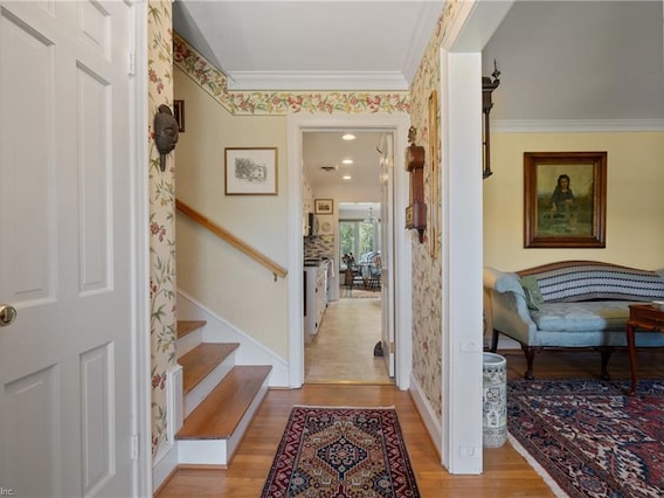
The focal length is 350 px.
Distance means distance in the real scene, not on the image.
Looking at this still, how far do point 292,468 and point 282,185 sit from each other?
190 cm

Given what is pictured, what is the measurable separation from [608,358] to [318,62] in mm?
3289

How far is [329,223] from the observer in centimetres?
778

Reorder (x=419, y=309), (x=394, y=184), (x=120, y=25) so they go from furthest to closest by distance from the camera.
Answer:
(x=394, y=184)
(x=419, y=309)
(x=120, y=25)

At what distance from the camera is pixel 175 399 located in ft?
5.61

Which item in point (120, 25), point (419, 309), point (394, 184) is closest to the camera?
point (120, 25)

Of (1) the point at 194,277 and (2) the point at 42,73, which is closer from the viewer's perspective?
(2) the point at 42,73

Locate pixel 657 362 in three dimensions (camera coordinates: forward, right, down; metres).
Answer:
(3.11, 3.03, 1.06)

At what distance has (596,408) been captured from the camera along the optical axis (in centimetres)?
226

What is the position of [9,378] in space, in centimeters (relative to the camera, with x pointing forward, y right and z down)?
(93, -82, 33)

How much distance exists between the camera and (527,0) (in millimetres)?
1829

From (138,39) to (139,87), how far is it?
0.64 ft

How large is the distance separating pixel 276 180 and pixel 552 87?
247 cm

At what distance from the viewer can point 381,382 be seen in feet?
9.25

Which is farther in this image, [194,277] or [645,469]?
[194,277]

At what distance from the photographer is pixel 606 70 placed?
8.58 ft

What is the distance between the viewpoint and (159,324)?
5.33 feet

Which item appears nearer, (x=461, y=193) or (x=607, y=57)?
(x=461, y=193)

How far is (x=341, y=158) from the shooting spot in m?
5.40

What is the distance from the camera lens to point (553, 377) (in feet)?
9.33

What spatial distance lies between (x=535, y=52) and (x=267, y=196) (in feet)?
7.21

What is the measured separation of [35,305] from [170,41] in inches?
55.1

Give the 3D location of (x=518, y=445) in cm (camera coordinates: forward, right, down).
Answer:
(188, 103, 109)
